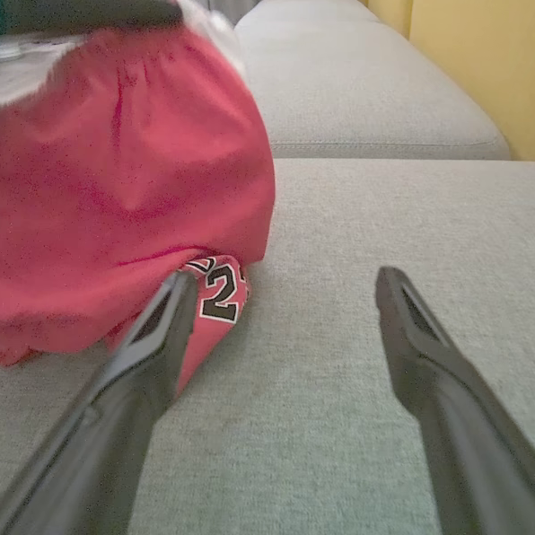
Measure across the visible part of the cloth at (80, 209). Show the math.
Actual size ≈ 14.3 cm
Edges: (62, 352), (105, 27)
Size in pixels = √((105 − 62)² + (352 − 27)²) = 328 px
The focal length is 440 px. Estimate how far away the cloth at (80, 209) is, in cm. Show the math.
Depth = focal length × actual size ÷ size in pixels = 440 × 14.3 ÷ 328 = 19.2 cm
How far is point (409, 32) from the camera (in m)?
1.448
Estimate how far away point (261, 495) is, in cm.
16.6
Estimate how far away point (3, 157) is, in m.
0.181
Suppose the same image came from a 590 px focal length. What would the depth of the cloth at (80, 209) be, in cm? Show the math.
Depth = focal length × actual size ÷ size in pixels = 590 × 14.3 ÷ 328 = 25.7 cm
